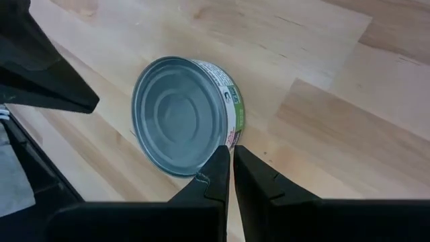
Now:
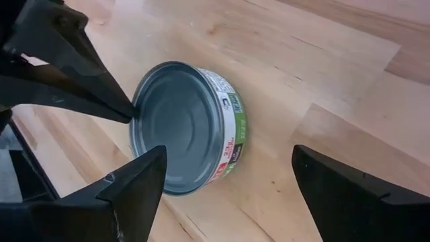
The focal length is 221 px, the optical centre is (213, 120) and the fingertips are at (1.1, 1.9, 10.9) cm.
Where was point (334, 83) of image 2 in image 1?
[314, 57]
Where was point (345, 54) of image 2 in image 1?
[324, 29]
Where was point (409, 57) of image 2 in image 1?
[379, 27]
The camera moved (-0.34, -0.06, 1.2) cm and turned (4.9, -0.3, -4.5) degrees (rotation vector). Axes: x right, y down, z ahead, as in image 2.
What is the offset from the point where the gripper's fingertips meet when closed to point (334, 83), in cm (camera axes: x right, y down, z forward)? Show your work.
Same point in image 1: (314, 57)
Lens distortion: small
Corrected for the turn = (314, 57) rotated by (-4.9, 0.3, 4.5) degrees = (317, 85)
Parallax in x = 317 - 334 = -17 px
Pixels from centre = 317 - 213 = 104 px
Depth = (focal length · move right - pixels from centre · move ahead) / parallax = (221 · (-0.34) - 104 · 1.2) / (-17) = (-75.14 - 124.8) / (-17) = -199.94 / (-17) = 11.8 cm
Right of the camera = (x - centre x) · depth / focal length = (334 - 213) · 11.8 / 221 = 6.5 cm
Down from the camera = (y - centre y) · depth / focal length = (83 - 120) · 11.8 / 221 = -2.0 cm
From the fingertips = (right, down, depth) - fingertips = (6.5, -2.0, 11.8) - (1.1, 1.9, 10.9) = (5.4, -3.9, 0.9) cm
Between the fingers? no
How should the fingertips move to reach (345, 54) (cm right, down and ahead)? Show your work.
Same point in image 1: (324, 29)
Lens distortion: small
Corrected for the turn = (324, 29) rotated by (-4.9, 0.3, 4.5) degrees = (328, 59)
Parallax in x = 328 - 345 = -17 px
Pixels from centre = 328 - 213 = 115 px
Depth = (focal length · move right - pixels from centre · move ahead) / parallax = (221 · (-0.34) - 115 · 1.2) / (-17) = (-75.14 - 138) / (-17) = -213.14 / (-17) = 12.5 cm
Right of the camera = (x - centre x) · depth / focal length = (345 - 213) · 12.5 / 221 = 7.5 cm
Down from the camera = (y - centre y) · depth / focal length = (54 - 120) · 12.5 / 221 = -3.7 cm
From the fingertips = (right, down, depth) - fingertips = (7.5, -3.7, 12.5) - (1.1, 1.9, 10.9) = (6.4, -5.6, 1.6) cm
Between the fingers? no
